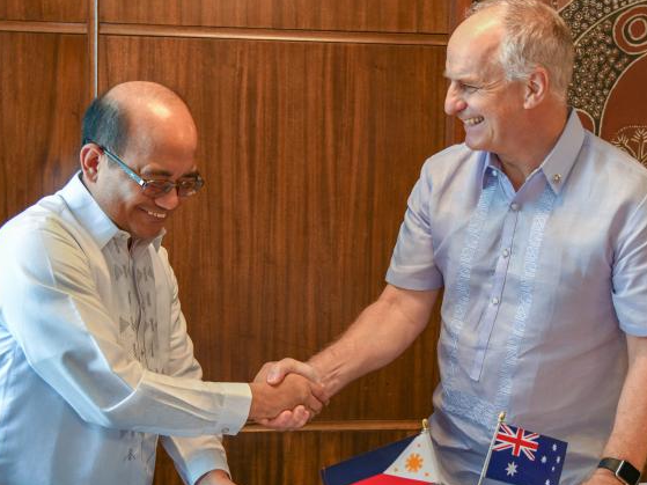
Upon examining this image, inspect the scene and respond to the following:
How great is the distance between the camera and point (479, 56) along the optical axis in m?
1.88

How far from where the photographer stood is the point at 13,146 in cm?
289

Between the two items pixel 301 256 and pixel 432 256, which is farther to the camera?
pixel 301 256

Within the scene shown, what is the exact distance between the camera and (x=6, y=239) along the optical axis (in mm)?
1722

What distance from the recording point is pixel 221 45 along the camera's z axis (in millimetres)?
2906

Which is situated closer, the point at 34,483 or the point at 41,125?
the point at 34,483

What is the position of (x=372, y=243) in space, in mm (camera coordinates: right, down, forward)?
(159, 4, 3029)

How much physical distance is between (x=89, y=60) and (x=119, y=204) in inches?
46.8

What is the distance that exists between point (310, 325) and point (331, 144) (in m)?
0.60

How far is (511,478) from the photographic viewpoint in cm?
174

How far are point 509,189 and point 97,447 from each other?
0.99m

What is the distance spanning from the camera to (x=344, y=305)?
3.04 m

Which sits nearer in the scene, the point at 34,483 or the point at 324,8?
the point at 34,483

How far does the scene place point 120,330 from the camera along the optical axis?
74.0 inches

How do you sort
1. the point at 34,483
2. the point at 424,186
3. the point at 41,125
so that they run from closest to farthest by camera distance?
the point at 34,483 → the point at 424,186 → the point at 41,125

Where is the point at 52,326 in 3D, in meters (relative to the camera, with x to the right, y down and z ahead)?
(-0.49, 0.15, 1.67)

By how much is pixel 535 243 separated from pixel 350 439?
137 cm

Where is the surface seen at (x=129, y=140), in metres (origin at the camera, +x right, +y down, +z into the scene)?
(-0.38, -0.20, 1.80)

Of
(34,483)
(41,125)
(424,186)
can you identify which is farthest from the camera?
(41,125)

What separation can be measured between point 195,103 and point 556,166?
1.37 metres

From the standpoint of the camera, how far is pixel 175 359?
214cm

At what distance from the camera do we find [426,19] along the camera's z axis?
294 cm

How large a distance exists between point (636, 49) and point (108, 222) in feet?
6.27
